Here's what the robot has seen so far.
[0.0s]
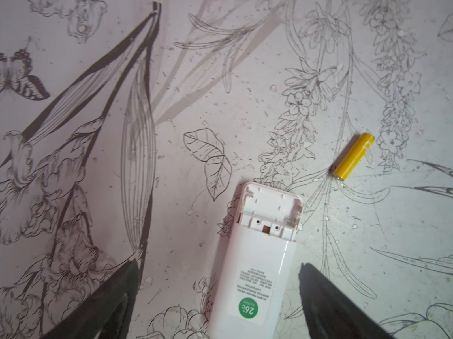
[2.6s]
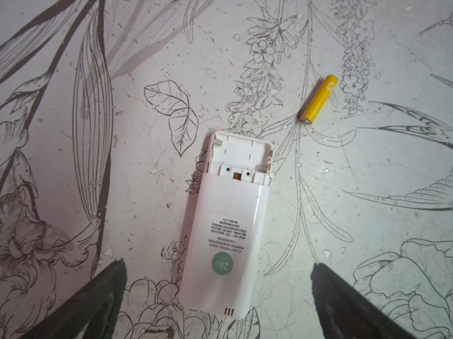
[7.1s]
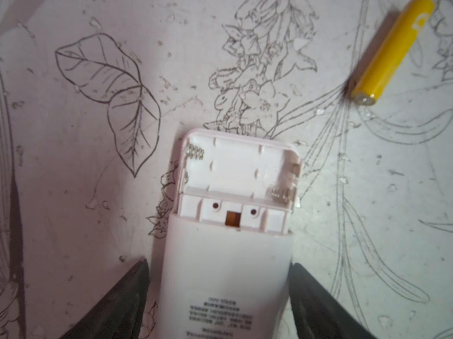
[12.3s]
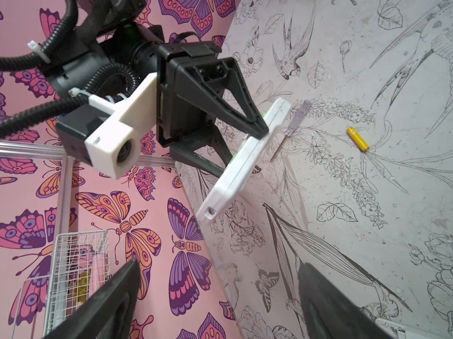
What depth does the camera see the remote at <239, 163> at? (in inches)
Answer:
approx. 5.2 inches
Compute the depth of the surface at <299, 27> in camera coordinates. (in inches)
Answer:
approx. 16.5 inches
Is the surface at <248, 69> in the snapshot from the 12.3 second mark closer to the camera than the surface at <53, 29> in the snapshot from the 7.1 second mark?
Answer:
no
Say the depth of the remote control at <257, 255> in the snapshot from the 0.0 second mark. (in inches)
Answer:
approx. 6.3 inches
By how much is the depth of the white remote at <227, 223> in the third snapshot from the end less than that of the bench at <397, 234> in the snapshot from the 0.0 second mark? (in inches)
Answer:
1.1 inches
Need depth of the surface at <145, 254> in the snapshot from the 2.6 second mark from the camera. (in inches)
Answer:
approx. 6.1 inches
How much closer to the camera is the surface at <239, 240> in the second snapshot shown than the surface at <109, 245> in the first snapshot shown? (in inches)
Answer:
1.5 inches
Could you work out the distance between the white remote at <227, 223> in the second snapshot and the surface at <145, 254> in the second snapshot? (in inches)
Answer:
approx. 2.9 inches
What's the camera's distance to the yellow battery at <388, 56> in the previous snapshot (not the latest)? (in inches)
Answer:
approx. 3.3 inches
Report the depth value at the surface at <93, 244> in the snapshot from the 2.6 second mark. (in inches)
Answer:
approx. 6.0 inches
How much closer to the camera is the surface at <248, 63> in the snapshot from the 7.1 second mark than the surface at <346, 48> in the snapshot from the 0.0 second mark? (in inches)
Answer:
3.5 inches
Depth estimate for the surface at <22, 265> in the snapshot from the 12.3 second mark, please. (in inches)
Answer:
approx. 16.6 inches
